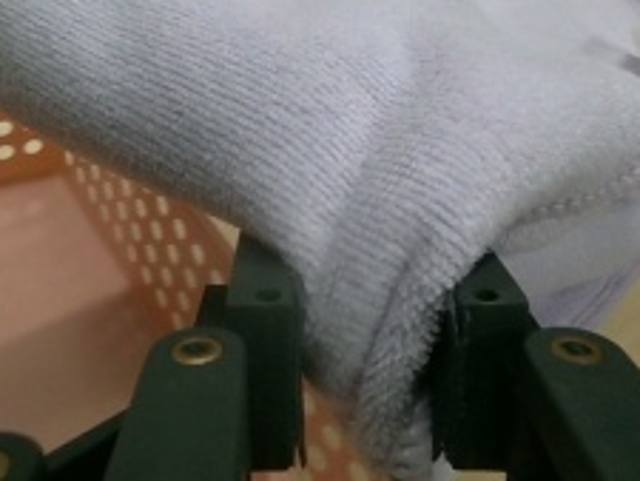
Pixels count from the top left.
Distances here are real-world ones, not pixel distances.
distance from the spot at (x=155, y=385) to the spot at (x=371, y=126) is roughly 5.1 centimeters
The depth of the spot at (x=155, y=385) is 6.5 centimeters.
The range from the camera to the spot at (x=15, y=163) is 33.2 centimeters.
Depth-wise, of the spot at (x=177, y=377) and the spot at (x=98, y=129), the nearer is the spot at (x=177, y=377).
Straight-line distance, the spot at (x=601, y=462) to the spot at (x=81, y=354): 27.2 centimeters.
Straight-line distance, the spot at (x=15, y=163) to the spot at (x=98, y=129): 27.4 centimeters.
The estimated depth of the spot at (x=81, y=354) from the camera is 28.8 centimeters.
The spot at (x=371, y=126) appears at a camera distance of 9.4 centimeters.
